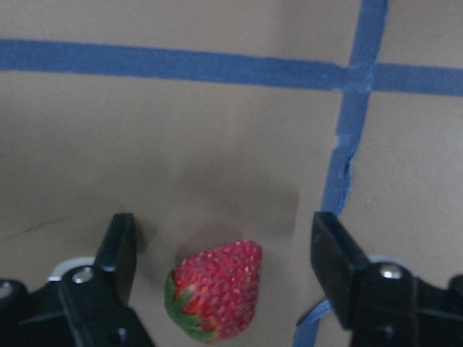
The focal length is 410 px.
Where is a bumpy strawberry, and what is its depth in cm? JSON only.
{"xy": [217, 290], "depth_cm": 13.1}
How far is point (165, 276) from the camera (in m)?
0.157
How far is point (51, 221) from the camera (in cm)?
14.5
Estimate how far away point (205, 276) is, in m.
0.133
